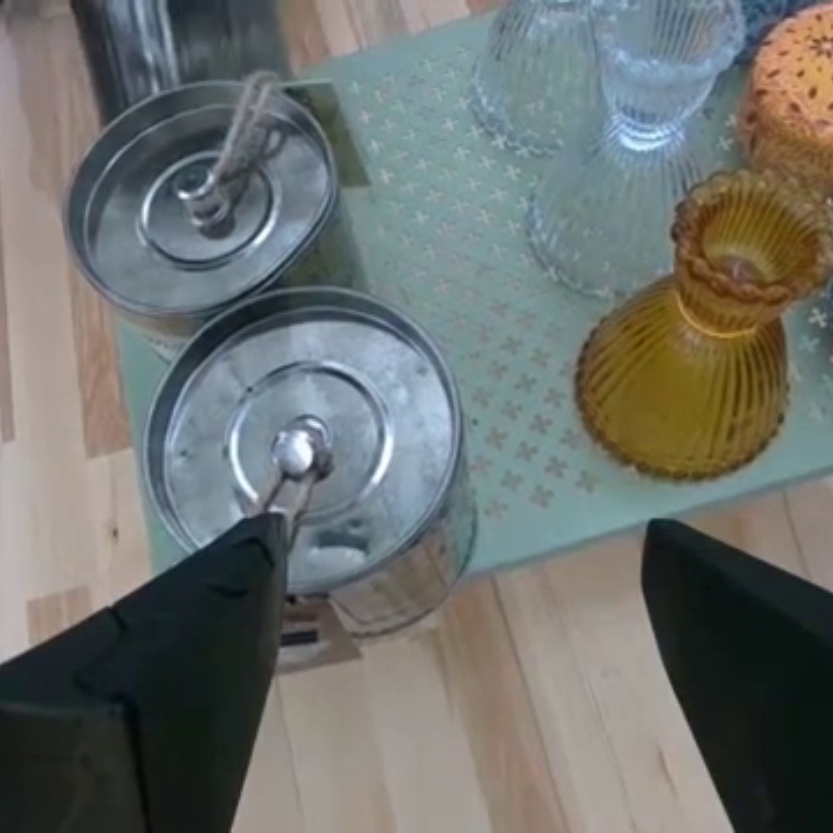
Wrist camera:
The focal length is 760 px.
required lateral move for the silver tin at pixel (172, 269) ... left
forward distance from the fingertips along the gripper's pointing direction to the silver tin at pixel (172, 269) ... 3.6 in
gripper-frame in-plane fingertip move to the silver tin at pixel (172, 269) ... 2.6 in left, 1.0 in up
